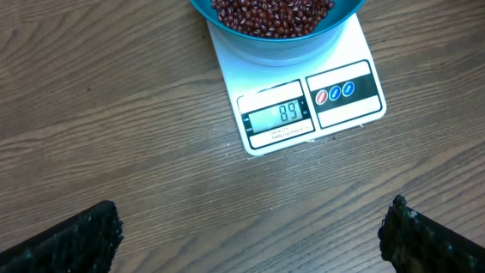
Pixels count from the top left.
the white scale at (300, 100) axial distance ahead of gripper: 8 in
fingertip-to-white scale lateral offset: right: 2 in
